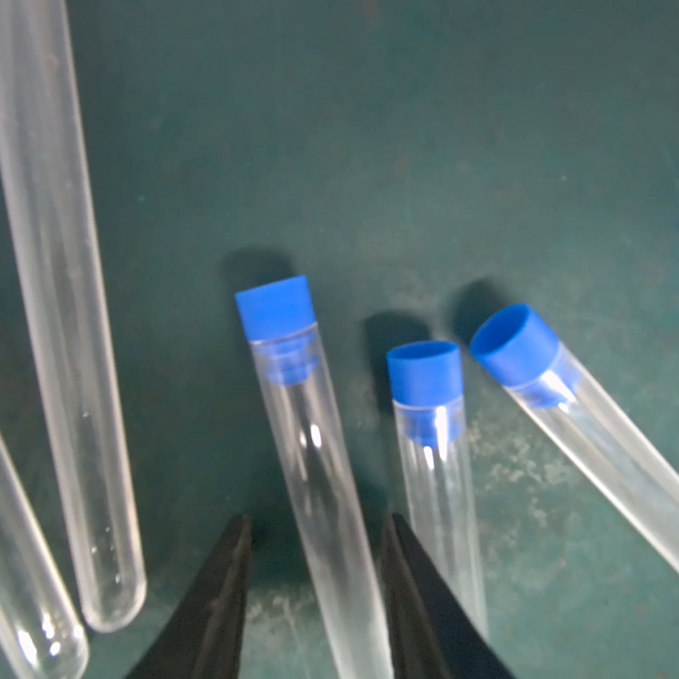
[INFO] fingertips nearer the tube at pixel (309, 448) or the blue stopper at pixel (275, 309): The tube
